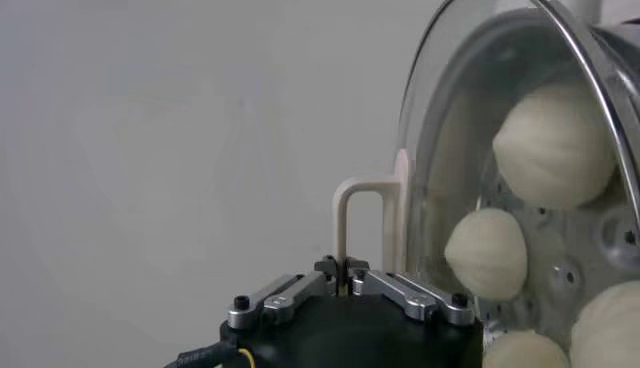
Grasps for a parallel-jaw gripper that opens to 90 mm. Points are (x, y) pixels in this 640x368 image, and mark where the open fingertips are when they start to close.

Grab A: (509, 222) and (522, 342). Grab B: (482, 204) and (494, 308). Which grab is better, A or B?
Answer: B

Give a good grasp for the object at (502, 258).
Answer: [[487, 202], [497, 307]]

